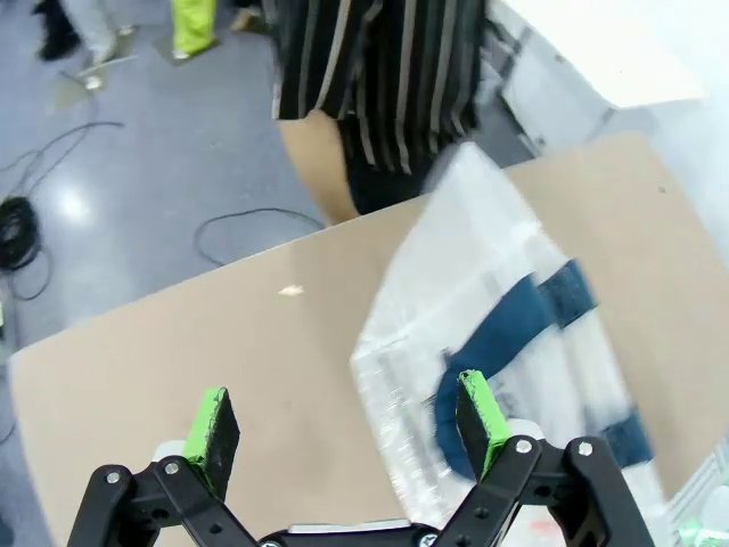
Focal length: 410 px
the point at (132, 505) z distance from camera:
8 centimetres
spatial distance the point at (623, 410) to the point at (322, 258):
39 centimetres
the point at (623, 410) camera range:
24 centimetres
